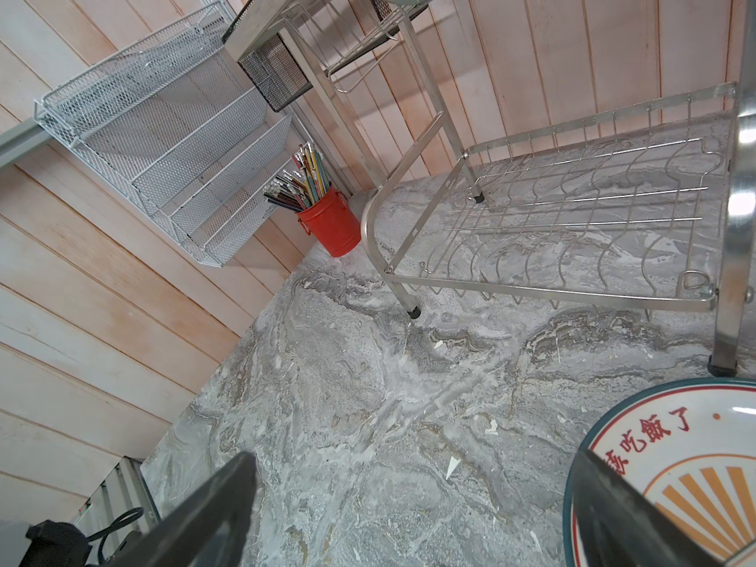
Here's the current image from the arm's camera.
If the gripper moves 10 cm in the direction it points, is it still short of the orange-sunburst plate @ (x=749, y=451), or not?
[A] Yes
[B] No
[B]
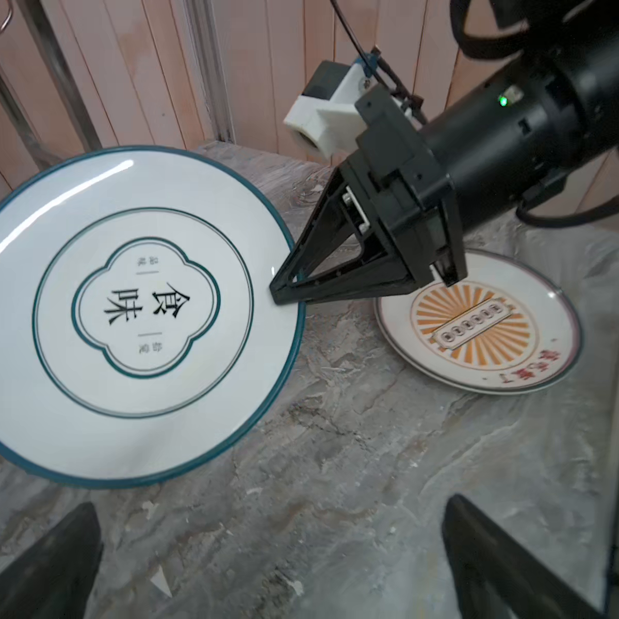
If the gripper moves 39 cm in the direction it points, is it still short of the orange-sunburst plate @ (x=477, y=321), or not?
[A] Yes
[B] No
[B]
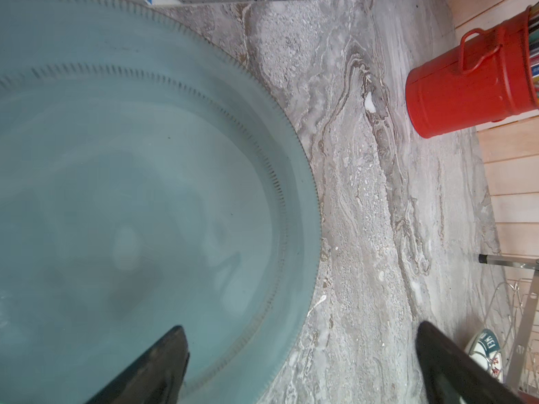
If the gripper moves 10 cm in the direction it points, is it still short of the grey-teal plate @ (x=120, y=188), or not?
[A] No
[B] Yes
[A]
